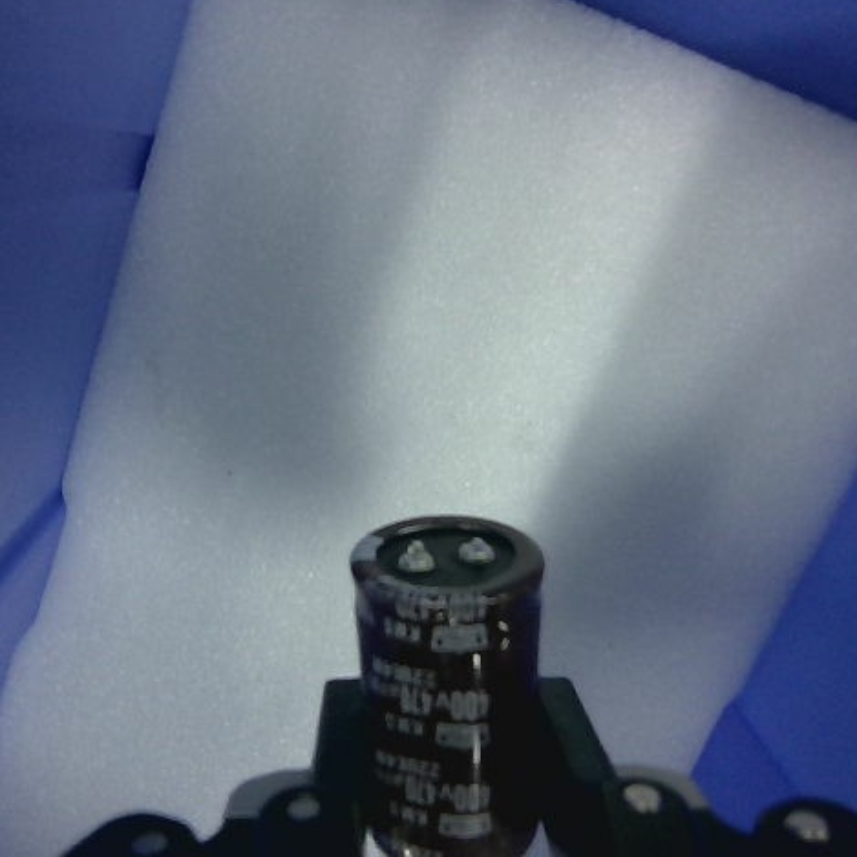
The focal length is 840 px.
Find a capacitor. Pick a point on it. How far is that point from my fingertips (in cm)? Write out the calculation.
Where the fingertips would meet: pixel (448, 730), depth: about 16.0 cm
Capacitor: pixel (446, 583), depth: about 13.6 cm
Ahead = object depth - fingertip depth = 13.6 - 16.0 = -2.4 cm
Right of the fingertips: about -0.2 cm
Down from the fingertips: about -3.3 cm
Total distance = sqrt(ahead^2 + right^2 + down^2) = sqrt((-2.4)^2 + (-0.2)^2 + (-3.3)^2) = 4.1 cm
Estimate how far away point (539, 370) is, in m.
0.23
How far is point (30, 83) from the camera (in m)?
0.14
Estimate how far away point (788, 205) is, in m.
0.23
